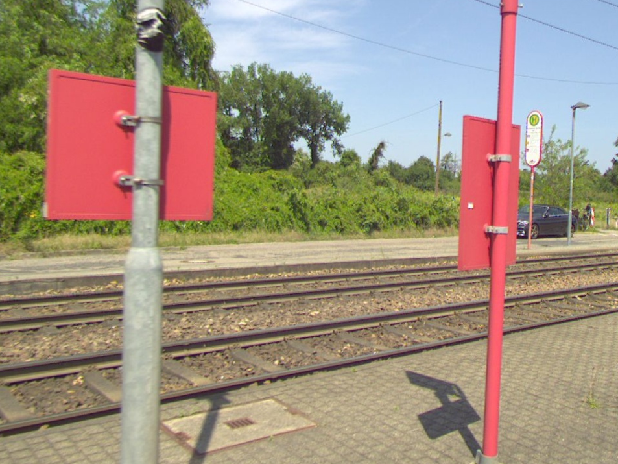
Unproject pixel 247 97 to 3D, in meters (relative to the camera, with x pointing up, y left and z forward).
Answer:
(15.59, 7.29, 77.89)

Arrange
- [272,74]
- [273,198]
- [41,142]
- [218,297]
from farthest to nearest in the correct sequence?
[272,74], [273,198], [41,142], [218,297]

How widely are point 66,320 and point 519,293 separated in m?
7.09

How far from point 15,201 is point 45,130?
7.89 meters

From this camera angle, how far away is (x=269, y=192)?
2498 centimetres

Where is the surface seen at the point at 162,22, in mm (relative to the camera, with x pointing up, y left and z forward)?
(630, 454, 2031)

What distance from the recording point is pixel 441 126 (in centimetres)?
4278

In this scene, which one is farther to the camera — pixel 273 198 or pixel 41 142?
pixel 273 198

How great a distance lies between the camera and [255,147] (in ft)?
241

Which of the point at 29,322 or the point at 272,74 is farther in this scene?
the point at 272,74

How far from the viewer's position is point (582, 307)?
9596 millimetres

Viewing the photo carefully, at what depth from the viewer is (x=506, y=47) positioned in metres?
3.16

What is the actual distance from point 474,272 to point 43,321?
912 cm

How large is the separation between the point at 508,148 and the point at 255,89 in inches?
2729

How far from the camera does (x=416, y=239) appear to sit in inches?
919

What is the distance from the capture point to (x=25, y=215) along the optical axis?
16.9m

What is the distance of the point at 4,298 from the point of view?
349 inches

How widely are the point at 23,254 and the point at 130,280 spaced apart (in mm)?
6988

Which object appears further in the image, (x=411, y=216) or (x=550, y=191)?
(x=550, y=191)

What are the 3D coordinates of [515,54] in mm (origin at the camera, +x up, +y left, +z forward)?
(869, -1055, 3168)

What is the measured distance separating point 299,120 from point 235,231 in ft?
187

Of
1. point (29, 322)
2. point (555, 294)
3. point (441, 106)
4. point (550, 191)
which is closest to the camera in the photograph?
point (29, 322)

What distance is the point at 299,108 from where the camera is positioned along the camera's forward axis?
251 ft
